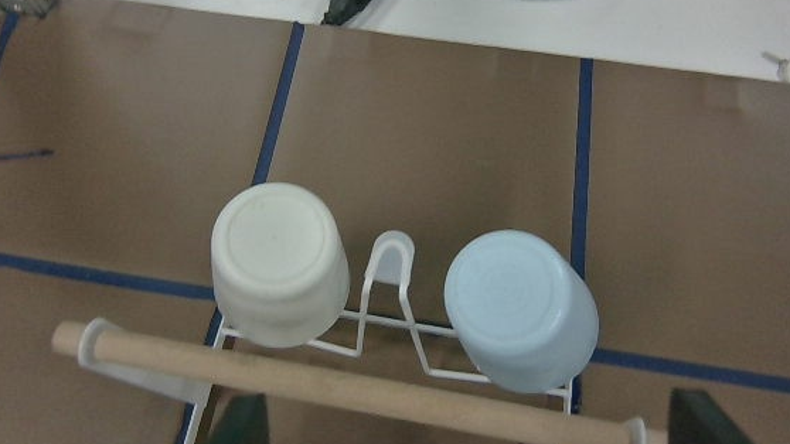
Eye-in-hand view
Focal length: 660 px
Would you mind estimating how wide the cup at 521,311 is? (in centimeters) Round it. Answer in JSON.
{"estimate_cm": 8}
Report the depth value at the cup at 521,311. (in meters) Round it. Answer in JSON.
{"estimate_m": 0.29}
